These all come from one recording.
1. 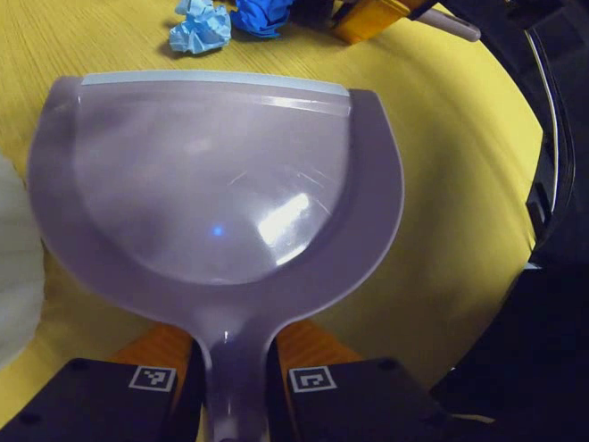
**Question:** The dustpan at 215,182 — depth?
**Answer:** 0.154 meters

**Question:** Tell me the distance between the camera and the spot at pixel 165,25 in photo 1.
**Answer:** 0.155 meters

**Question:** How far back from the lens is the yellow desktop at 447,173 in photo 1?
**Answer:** 0.241 meters

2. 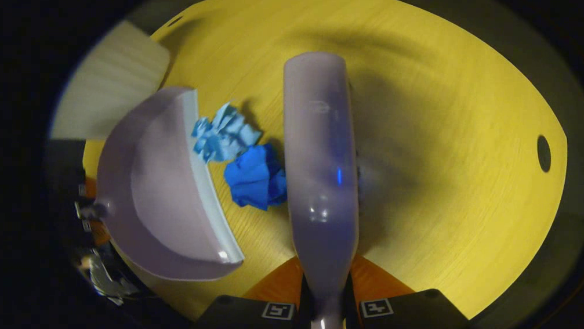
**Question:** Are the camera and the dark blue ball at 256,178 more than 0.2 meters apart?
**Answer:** no

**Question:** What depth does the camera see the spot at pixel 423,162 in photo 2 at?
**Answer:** 0.115 meters

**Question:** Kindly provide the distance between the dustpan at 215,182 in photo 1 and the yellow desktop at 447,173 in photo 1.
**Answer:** 0.213 meters

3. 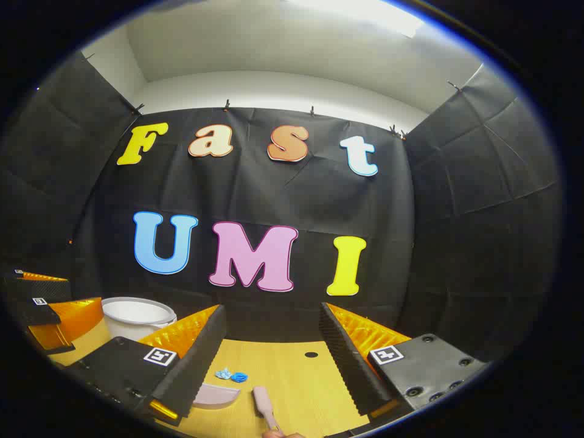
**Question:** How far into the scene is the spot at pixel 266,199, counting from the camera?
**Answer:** 0.745 meters

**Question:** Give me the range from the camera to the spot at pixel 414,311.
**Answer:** 0.691 meters

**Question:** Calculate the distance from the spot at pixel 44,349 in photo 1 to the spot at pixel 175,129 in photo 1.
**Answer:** 0.204 meters

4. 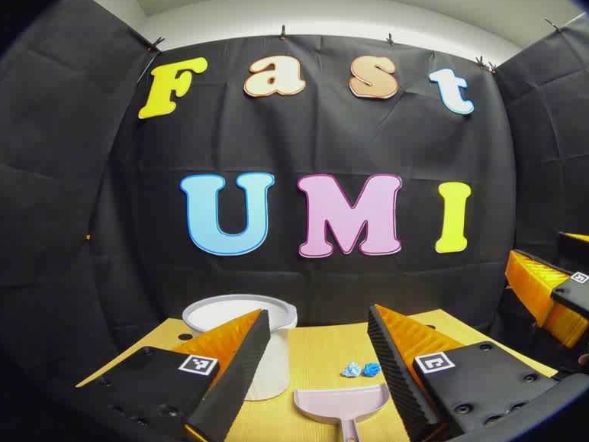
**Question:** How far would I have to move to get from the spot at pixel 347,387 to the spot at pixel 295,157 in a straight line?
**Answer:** 0.731 meters

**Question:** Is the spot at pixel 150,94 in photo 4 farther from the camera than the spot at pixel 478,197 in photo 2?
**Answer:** yes

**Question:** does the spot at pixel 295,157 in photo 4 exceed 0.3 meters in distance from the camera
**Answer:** yes

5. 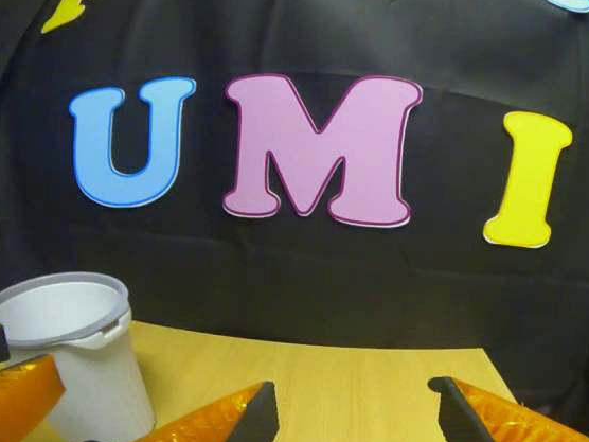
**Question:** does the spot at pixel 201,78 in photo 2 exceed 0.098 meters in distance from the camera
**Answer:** yes

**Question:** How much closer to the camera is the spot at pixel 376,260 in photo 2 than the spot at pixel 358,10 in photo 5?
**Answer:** 0.283 meters

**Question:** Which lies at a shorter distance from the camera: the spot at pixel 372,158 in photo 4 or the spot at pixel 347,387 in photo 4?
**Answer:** the spot at pixel 347,387 in photo 4

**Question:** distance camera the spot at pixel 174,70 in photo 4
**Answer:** 0.707 meters

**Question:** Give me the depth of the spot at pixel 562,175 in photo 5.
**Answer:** 0.421 meters

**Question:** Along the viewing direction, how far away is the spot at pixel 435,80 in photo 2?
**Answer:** 0.109 meters

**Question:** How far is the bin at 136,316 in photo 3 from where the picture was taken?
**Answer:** 0.373 meters

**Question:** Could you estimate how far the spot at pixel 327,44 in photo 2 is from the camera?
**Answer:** 0.135 meters

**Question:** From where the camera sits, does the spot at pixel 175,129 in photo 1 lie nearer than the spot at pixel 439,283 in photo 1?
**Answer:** yes

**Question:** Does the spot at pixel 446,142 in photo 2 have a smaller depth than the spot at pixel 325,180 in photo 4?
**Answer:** yes

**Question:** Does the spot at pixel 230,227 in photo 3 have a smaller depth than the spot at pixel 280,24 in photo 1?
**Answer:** no

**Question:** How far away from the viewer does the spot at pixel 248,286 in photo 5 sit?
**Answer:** 0.545 meters

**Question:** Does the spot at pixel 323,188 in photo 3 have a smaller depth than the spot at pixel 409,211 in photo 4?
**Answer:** no

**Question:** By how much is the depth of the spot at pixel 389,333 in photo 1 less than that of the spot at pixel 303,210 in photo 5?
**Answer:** 0.284 meters

